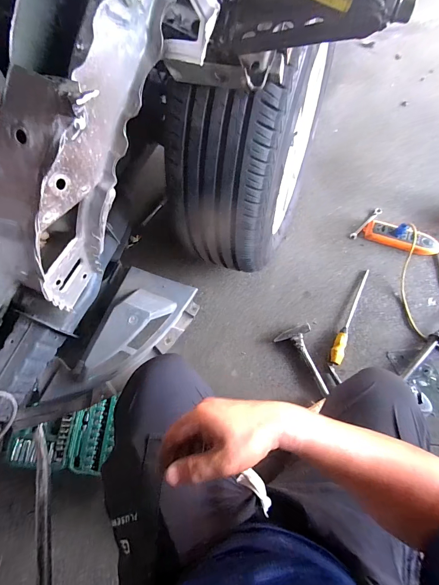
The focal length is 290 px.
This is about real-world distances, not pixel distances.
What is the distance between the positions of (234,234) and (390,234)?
62.3 cm

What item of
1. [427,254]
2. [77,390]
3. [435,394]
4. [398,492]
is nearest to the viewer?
[398,492]

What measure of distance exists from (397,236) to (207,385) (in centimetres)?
78.7

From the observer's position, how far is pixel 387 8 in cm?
27.8

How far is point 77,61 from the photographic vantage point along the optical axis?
250 mm

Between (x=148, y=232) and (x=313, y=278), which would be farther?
(x=148, y=232)

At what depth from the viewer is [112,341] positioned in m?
0.62

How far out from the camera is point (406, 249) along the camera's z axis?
836mm

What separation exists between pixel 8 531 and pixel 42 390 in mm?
536

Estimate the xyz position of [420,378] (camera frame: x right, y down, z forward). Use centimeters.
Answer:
(56.2, 24.0, 78.4)

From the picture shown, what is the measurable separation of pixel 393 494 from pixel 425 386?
0.62m

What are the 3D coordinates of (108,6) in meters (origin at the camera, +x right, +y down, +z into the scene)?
(-0.102, -0.264, 0.262)

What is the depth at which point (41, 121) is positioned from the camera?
0.28 meters

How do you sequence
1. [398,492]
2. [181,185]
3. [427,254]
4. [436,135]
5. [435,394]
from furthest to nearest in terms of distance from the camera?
[436,135] → [427,254] → [435,394] → [181,185] → [398,492]

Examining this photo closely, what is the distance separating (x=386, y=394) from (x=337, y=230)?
0.59 metres

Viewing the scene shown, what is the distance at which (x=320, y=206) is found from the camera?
1051 mm

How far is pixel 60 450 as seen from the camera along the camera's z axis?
0.83 m

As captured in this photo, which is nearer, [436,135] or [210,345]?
[210,345]

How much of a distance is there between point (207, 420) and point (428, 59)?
178.9 centimetres

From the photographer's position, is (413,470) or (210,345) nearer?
(413,470)

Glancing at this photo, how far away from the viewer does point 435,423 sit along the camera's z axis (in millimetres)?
744

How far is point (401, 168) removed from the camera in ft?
3.36

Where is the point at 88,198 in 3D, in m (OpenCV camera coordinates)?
(-0.179, -0.130, 0.397)
